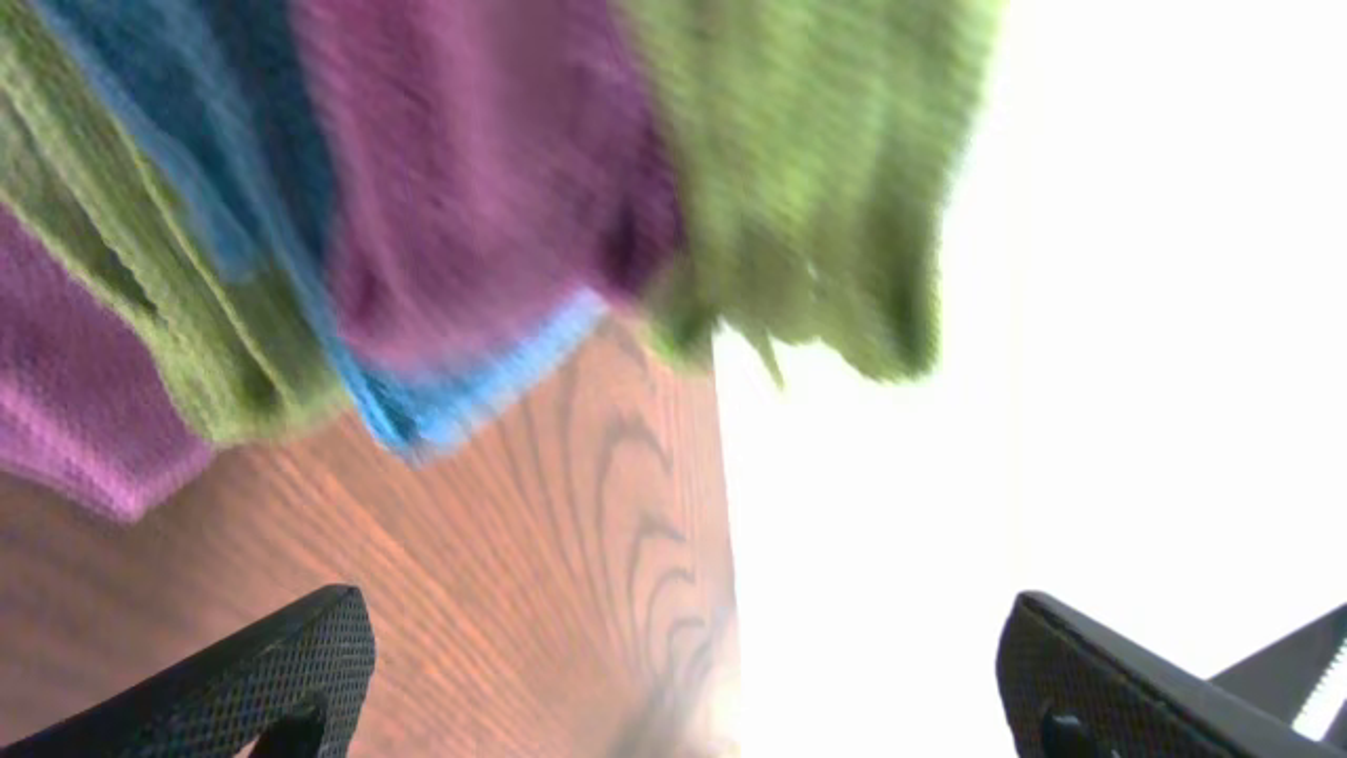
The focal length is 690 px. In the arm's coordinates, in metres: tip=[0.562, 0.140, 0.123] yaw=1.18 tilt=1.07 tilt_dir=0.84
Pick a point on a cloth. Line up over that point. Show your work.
Cloth: pixel (95, 439)
Where the gripper would land: (130, 319)
Offset right in the picture ≈ -0.022 m
Offset up in the picture ≈ -0.001 m
Picture right, in the arm's axes = (cos(yaw), sin(yaw)) = (cos(1.18), sin(1.18)) = (0.381, 0.925)
Picture up, in the arm's axes = (-sin(yaw), cos(yaw)) = (-0.925, 0.381)
Move = offset right × picture right + offset up × picture up = -0.022 × (0.381, 0.925) + (-0.001) × (-0.925, 0.381) = (-0.007, -0.021) m
Goal = tip + move = (0.562, 0.140) + (-0.007, -0.021) = (0.555, 0.119) m
Length of the move = √((-0.007)² + (-0.021)²) = 0.022 m
Lined up already (within 0.02 m)? 0.022 ≥ 0.02, so no
